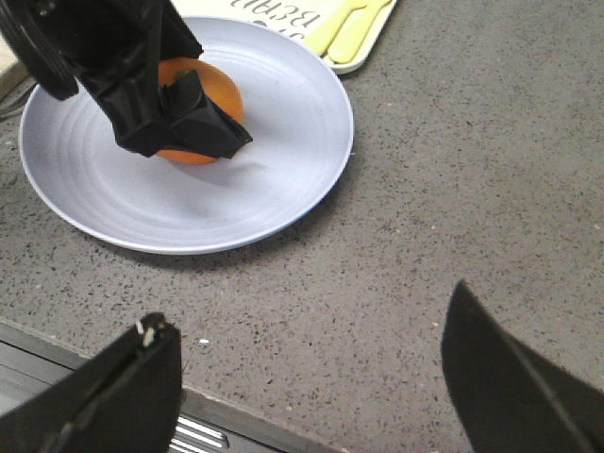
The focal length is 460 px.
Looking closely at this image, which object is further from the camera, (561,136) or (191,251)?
(561,136)

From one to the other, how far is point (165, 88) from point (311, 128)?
0.128 meters

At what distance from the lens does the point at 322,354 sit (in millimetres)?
270

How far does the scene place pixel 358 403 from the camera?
0.841 ft

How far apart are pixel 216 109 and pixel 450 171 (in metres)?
0.186

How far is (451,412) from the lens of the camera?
258 millimetres

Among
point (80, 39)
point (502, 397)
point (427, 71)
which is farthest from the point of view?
point (427, 71)

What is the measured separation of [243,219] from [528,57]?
12.90 inches

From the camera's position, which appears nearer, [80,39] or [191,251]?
[80,39]

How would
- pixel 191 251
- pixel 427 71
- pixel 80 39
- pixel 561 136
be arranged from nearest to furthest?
pixel 80 39 < pixel 191 251 < pixel 561 136 < pixel 427 71

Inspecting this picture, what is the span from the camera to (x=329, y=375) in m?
0.264

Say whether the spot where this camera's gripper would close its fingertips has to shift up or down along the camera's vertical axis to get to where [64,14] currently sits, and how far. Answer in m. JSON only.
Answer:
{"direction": "up", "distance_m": 0.121}

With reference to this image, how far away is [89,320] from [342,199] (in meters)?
0.181

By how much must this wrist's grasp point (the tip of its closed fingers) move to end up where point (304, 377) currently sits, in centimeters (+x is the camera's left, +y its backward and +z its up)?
(0.0, -14.5, -5.9)

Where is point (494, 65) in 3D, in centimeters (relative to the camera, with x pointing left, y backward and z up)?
(-18.1, -43.4, 13.9)

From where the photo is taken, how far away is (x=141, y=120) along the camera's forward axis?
23.3 centimetres

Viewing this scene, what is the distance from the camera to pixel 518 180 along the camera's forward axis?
35.7cm

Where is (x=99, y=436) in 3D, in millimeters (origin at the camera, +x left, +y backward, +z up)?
(33, -76, -36)

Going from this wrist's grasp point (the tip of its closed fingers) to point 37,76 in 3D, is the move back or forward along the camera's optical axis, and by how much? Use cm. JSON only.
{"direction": "forward", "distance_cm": 7.6}

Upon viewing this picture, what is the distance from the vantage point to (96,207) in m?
0.309

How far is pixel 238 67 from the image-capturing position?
0.392 meters

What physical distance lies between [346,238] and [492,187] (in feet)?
0.404

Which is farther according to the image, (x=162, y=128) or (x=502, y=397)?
(x=162, y=128)

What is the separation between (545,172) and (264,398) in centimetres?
27.1

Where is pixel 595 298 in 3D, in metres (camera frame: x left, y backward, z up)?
(-0.192, -0.305, -0.054)

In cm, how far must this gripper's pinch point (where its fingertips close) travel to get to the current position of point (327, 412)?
15.6

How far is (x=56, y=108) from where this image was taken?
13.39 inches
